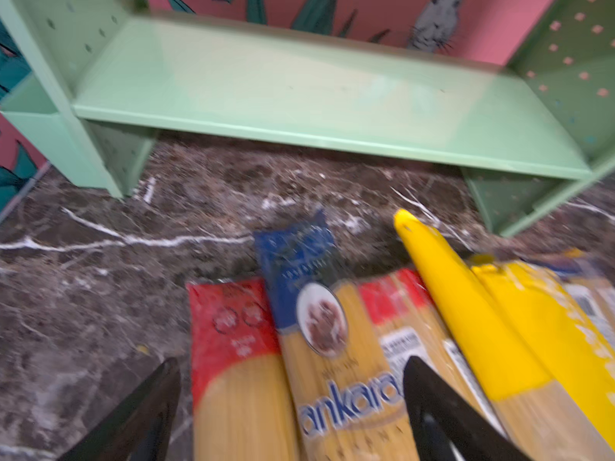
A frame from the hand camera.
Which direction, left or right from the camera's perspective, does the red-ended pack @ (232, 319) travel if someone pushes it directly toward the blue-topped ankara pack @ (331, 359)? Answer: Right
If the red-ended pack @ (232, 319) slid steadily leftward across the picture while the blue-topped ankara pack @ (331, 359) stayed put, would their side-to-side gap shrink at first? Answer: No
